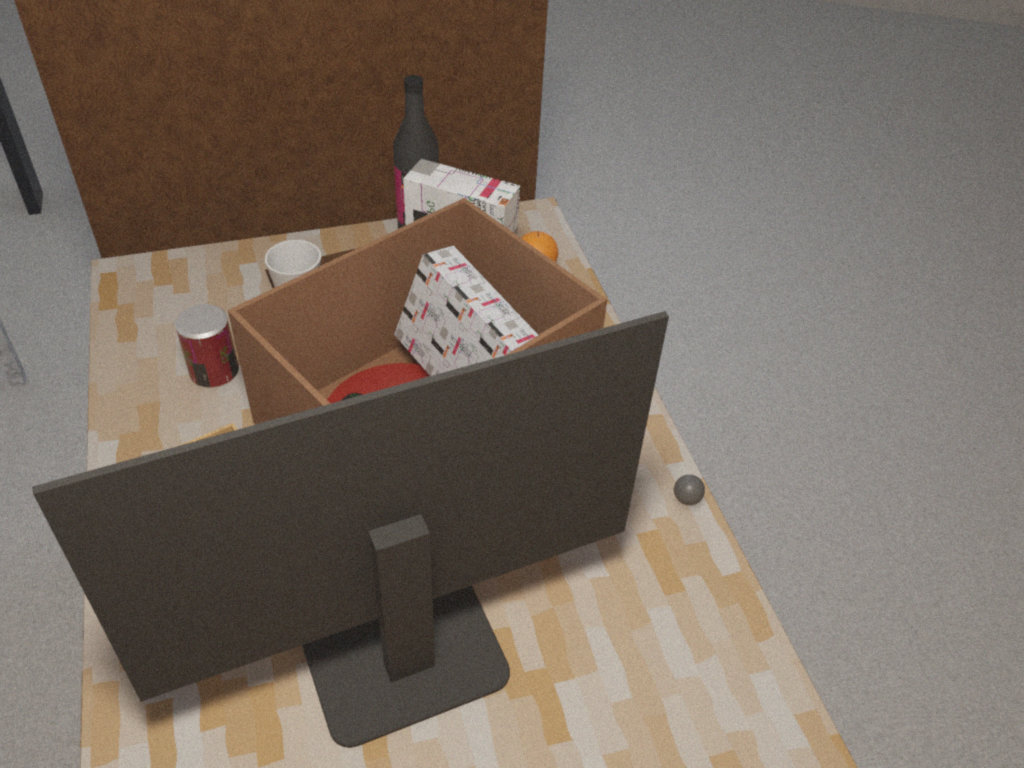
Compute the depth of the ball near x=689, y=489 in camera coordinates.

1.31 m

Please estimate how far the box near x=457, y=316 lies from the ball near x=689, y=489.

0.40 m

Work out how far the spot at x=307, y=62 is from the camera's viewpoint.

1.66 m

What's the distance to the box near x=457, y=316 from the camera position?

1.34 m

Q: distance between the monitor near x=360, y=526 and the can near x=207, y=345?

0.57 m

